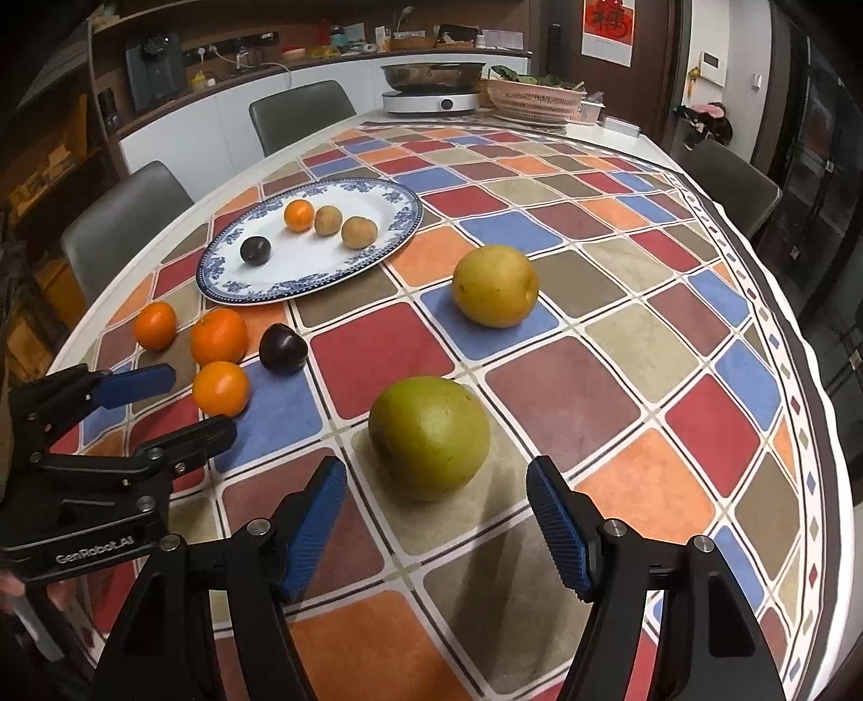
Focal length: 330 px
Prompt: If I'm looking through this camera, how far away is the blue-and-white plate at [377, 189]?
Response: Roughly 310 mm.

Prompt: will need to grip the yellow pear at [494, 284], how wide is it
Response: Roughly 48 mm.

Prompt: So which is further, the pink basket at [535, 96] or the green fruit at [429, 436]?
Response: The pink basket.

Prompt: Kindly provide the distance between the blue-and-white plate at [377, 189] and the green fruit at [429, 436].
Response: Roughly 299 mm.

